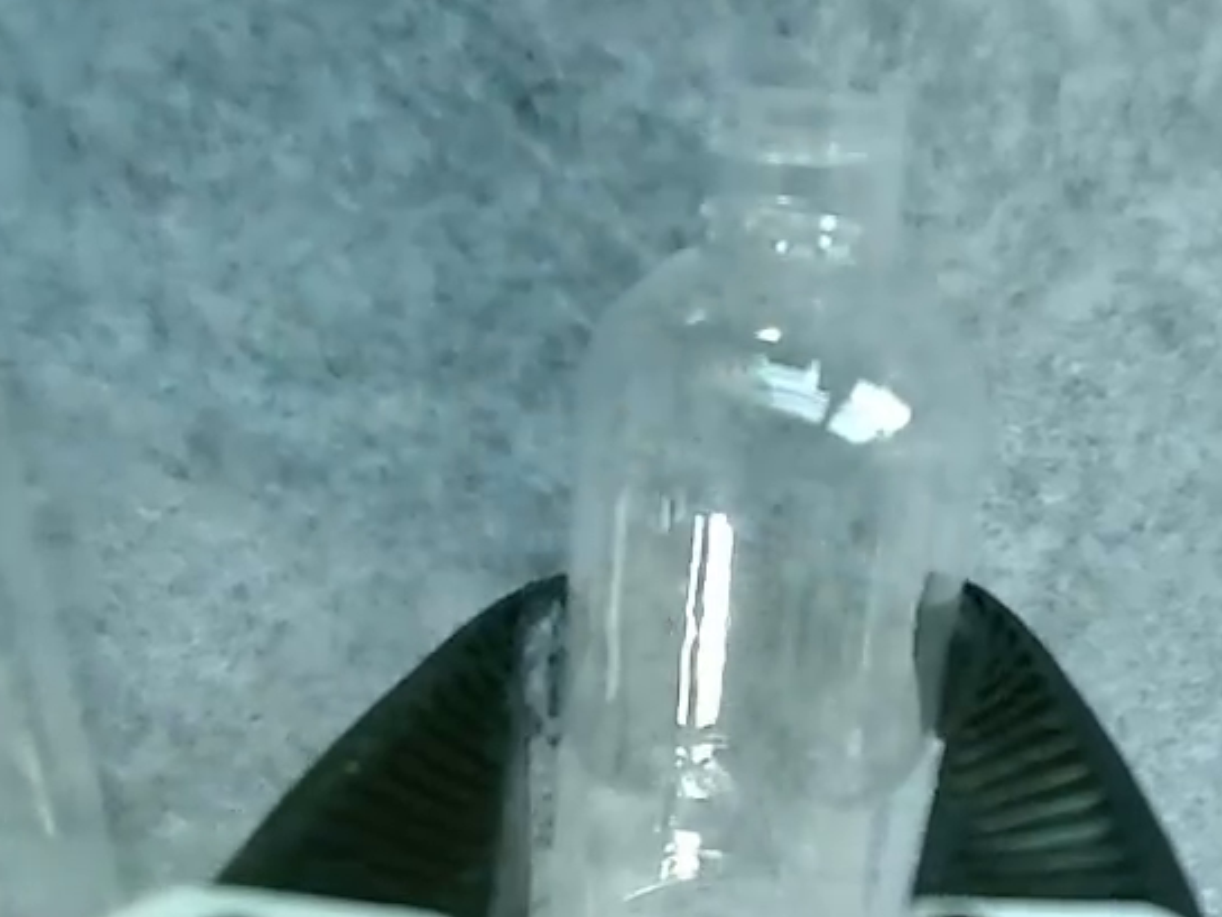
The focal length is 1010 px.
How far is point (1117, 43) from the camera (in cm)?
11.6
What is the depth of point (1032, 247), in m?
0.122
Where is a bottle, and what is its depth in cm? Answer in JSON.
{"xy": [781, 395], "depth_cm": 11.5}
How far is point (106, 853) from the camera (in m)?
0.134
